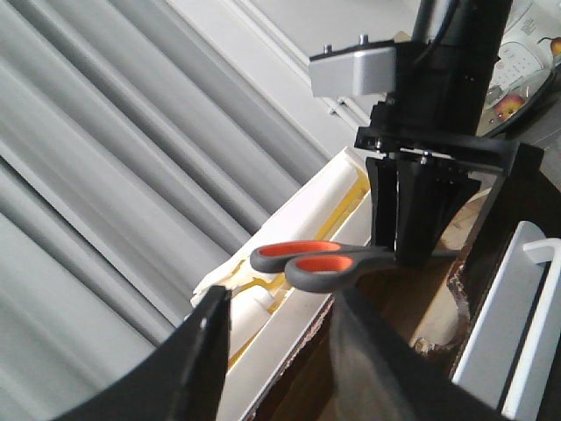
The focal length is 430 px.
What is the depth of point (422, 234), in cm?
28.2
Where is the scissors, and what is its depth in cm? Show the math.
Location: (316, 267)
Edge pixels: (252, 266), (394, 266)
Span in pixels = 394 - 252 = 142 px
Real span: about 9.3 cm
Distance from the camera = focal length * real span / span in pixels = 430 * 9.3 / 142 = 28.2 cm
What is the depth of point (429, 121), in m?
0.27
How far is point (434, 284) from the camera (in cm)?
40.6
